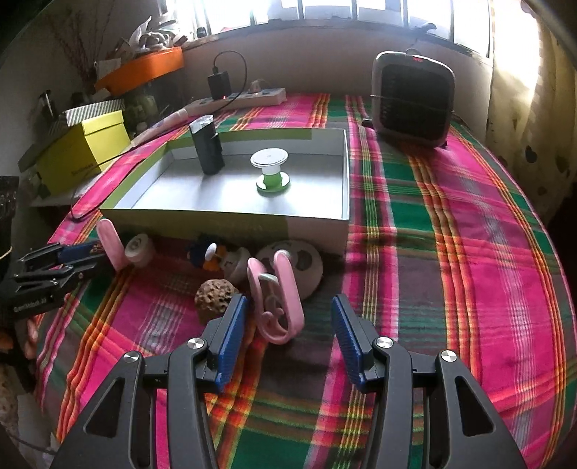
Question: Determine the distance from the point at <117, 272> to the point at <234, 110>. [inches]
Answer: 16.4 in

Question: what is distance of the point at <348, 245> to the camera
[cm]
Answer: 16.4 cm

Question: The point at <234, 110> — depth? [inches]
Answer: 17.3 in

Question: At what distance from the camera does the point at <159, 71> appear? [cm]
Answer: 40.4 cm

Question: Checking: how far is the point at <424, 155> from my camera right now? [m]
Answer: 0.252 m

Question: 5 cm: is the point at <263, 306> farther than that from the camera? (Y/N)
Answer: Y

